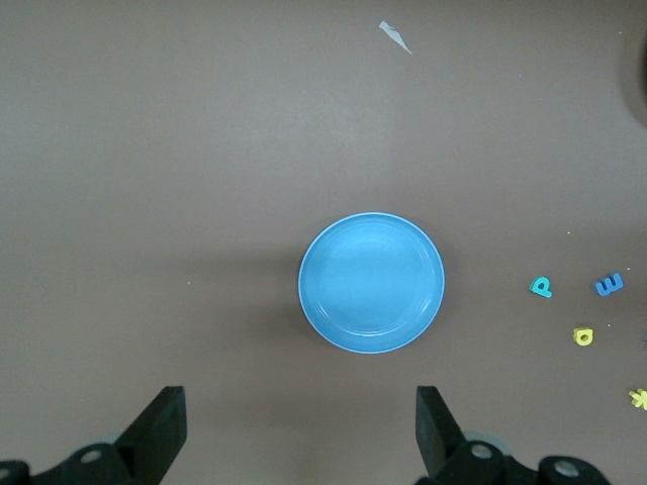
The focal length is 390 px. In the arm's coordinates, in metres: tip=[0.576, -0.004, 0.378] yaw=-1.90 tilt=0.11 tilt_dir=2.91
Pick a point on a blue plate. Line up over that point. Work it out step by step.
Blue plate: pixel (371, 275)
Where the gripper would land: (315, 241)
Gap right in the picture ≈ 0.076 m
Gap up in the picture ≈ -0.051 m
Picture right, in the arm's axes = (cos(yaw), sin(yaw)) = (cos(-1.90), sin(-1.90)) = (-0.323, -0.946)
Picture up, in the arm's axes = (-sin(yaw), cos(yaw)) = (0.946, -0.323)
Move = gap right * picture right + gap up * picture up = 0.076 * (-0.323, -0.946) + (-0.051) * (0.946, -0.323) = (-0.073, -0.055) m
New position = tip + move = (0.576, -0.004) + (-0.073, -0.055) = (0.503, -0.059) m
Distance to move = sqrt((-0.073)^2 + (-0.055)^2) = 0.091 m
Already lined up (within 0.02 m)? 0.091 >= 0.02, so no
